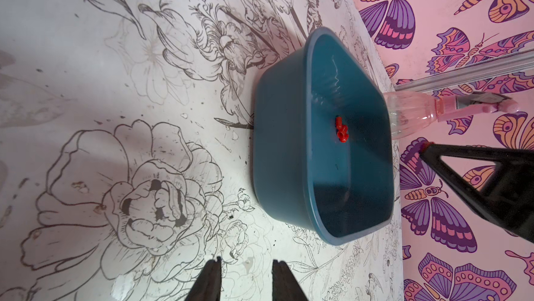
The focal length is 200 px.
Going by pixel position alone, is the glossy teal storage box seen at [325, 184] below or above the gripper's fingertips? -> Above.
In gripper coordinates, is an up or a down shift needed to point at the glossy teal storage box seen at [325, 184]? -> Down.
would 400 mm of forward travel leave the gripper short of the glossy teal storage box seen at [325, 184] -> No.
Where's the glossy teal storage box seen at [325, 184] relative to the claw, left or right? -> Right.
